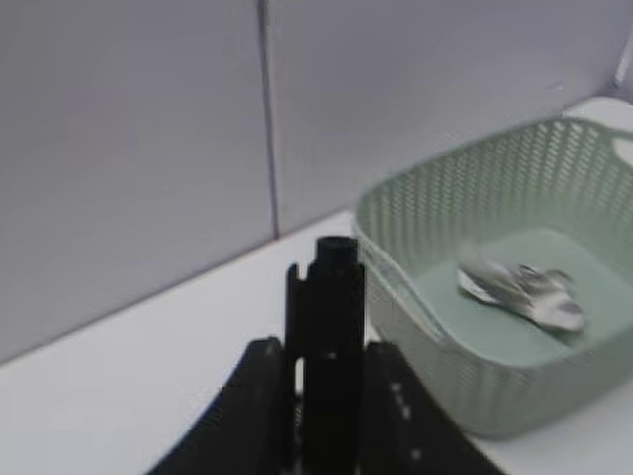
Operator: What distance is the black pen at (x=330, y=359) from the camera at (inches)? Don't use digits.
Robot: four inches
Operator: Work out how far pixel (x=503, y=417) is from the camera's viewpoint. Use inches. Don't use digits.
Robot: fourteen inches
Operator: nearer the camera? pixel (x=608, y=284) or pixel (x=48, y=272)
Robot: pixel (x=48, y=272)
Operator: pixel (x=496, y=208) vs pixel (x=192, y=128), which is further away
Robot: pixel (x=496, y=208)
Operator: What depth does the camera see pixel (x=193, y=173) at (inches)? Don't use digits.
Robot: seventeen inches
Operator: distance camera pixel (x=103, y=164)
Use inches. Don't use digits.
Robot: fifteen inches
